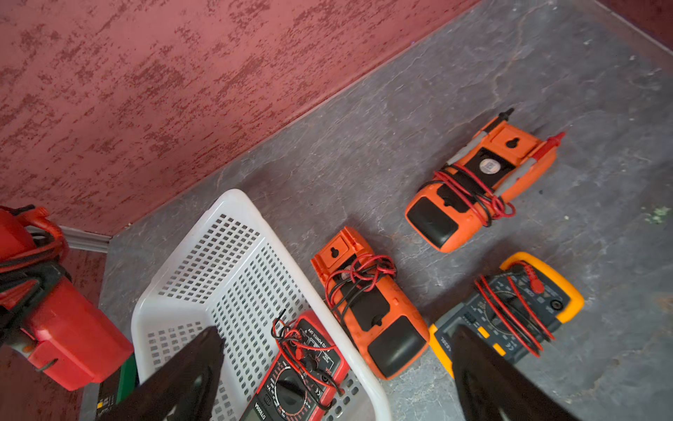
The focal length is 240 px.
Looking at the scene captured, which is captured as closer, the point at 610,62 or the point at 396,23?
the point at 610,62

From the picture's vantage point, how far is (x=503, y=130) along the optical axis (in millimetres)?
291

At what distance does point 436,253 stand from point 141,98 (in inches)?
21.03

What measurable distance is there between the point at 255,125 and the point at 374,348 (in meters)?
0.465

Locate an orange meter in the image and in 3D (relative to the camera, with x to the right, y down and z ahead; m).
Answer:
[368,316], at (0.042, 0.119, 0.272)

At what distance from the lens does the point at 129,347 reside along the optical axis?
250 mm

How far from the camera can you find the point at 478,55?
375 millimetres

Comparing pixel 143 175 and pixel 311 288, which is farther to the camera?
pixel 143 175

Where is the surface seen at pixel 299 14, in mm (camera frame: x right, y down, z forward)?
(-52, -282, 373)

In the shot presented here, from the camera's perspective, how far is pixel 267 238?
303mm

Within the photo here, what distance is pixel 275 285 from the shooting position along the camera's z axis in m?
0.397

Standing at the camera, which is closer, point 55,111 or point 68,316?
point 68,316

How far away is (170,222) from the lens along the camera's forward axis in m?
0.580

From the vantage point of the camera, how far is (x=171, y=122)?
463 mm

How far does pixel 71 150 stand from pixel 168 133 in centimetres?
17.7

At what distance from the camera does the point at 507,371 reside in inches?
2.69

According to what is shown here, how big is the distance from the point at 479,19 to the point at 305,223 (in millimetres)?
434

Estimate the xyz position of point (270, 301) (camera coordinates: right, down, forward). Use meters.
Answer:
(-0.103, 0.148, 0.390)
